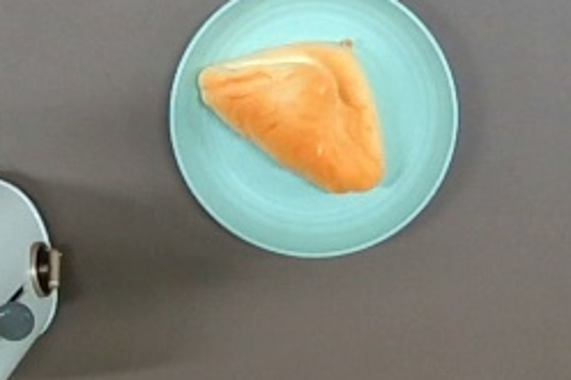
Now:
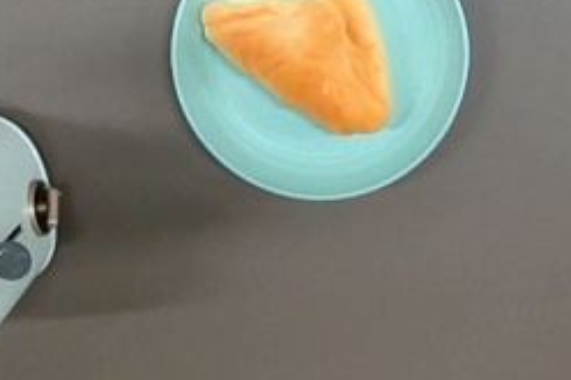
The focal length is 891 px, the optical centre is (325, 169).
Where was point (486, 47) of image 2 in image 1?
[475, 106]
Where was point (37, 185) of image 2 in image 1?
[39, 247]
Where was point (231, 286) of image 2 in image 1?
[230, 344]
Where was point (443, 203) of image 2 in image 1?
[436, 259]
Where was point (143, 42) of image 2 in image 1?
[142, 106]
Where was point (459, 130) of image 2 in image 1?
[450, 186]
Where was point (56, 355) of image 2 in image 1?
out of view
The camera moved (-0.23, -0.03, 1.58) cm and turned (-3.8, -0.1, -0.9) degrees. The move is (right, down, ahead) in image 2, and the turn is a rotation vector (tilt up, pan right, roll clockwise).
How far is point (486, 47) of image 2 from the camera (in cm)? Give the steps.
Match in image 1: (475, 106)
Lens distortion: small
With the camera's turn undone = (475, 106) rotated by (3.8, 0.1, 0.9) degrees = (479, 49)
Shift in x = 479 − 486 = -7 px, too small to triangulate
Depth by eye ≈ 61.7 cm
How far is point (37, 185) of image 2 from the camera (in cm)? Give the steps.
Match in image 1: (39, 247)
Lens distortion: small
With the camera's turn undone = (39, 247) rotated by (3.8, 0.1, 0.9) degrees = (41, 183)
Shift in x = 41 − 37 = 4 px, too small to triangulate
Depth by eye ≈ 61.2 cm
